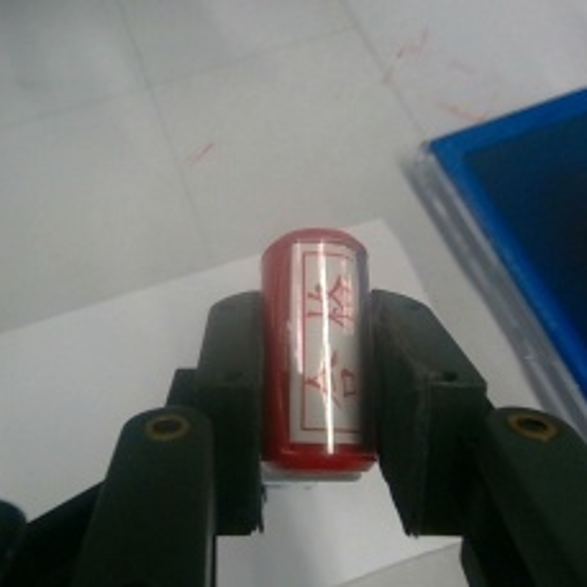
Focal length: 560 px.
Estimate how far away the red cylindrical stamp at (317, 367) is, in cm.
9.6
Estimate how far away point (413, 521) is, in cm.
7.7
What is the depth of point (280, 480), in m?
0.096
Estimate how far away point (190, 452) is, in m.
0.066
